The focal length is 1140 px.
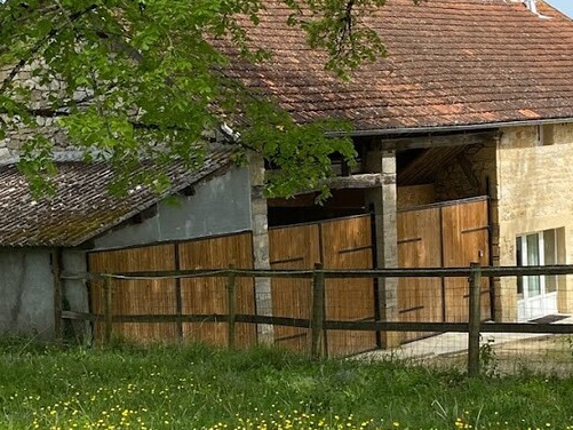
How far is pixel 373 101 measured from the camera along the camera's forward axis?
2088 cm

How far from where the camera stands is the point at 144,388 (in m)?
11.6

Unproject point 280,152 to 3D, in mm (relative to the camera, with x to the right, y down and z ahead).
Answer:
(-79, -841, 15460)

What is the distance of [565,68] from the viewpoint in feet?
92.0

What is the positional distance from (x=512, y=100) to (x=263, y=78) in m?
7.10

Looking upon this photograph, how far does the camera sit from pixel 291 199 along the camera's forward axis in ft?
73.9

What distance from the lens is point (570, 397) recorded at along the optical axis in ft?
36.1

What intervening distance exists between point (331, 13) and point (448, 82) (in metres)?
8.32

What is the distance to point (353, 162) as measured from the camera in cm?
1731

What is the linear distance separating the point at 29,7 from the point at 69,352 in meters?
4.64

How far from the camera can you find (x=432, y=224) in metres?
22.2

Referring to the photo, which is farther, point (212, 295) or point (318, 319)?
point (212, 295)

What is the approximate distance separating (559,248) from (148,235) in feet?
37.2

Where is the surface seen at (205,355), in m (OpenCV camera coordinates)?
(-1.01, 1.75, 14.10)

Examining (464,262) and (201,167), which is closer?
(201,167)

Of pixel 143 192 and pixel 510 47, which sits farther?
pixel 510 47

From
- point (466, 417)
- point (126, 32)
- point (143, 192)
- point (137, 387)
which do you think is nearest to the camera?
point (466, 417)

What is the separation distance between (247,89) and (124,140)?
4423mm

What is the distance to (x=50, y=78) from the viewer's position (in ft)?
46.7

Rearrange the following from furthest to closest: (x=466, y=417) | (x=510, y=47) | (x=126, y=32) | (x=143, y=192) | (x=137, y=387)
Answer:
(x=510, y=47), (x=143, y=192), (x=126, y=32), (x=137, y=387), (x=466, y=417)

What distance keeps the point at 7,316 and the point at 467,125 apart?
9.32 meters

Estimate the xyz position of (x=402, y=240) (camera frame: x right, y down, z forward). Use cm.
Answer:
(218, 49, 2149)

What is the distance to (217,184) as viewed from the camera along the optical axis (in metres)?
18.5
